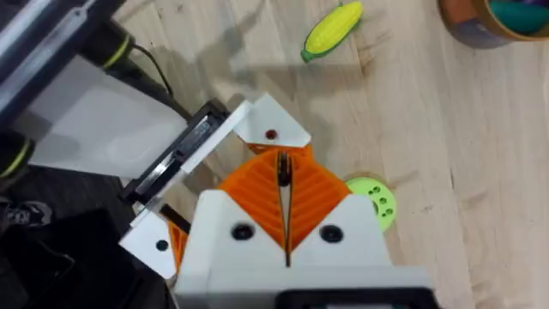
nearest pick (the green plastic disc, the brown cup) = The brown cup
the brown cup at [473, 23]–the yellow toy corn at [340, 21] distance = 14 cm
